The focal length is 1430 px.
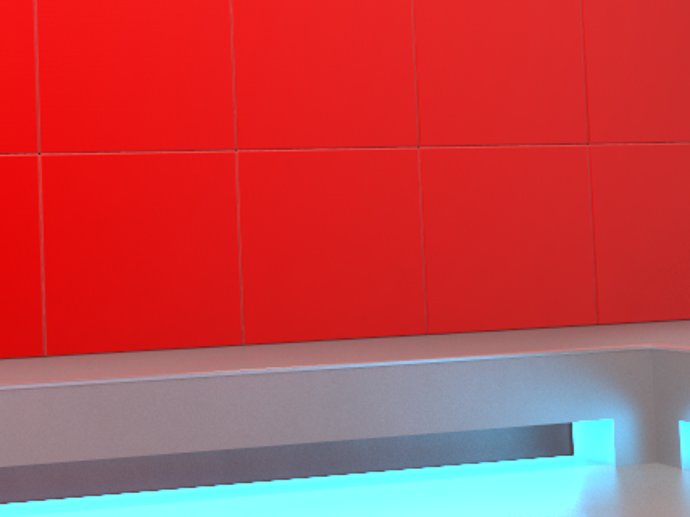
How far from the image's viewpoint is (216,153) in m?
3.64

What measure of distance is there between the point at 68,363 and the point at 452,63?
133cm

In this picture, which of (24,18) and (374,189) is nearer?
(24,18)

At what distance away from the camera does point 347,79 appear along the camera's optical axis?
3749mm

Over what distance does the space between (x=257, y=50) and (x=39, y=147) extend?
0.61 metres

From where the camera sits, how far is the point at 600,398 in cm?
307

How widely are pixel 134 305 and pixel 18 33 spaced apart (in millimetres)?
735

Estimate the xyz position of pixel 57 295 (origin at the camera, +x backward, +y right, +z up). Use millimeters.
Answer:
(-3516, -709, -90)

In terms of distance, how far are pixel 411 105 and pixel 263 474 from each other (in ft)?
3.93

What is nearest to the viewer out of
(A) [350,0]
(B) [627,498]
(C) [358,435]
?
(B) [627,498]

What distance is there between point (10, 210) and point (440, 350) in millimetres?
1114

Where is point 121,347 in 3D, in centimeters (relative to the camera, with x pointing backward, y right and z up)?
(-356, -56, -22)

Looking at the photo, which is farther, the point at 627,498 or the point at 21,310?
the point at 21,310

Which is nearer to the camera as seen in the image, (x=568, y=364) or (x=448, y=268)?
(x=568, y=364)

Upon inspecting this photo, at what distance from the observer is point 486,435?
3.21 metres

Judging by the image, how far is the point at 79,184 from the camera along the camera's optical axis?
3534 mm

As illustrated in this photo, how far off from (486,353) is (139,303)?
96cm

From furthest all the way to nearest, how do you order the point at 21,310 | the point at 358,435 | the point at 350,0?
the point at 350,0, the point at 21,310, the point at 358,435

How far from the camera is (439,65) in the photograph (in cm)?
383

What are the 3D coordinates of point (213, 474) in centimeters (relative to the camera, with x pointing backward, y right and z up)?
(-302, -28, -45)

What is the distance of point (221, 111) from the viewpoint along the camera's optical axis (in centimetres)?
364

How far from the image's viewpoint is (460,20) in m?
3.85

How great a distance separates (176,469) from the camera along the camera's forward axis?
2997 mm
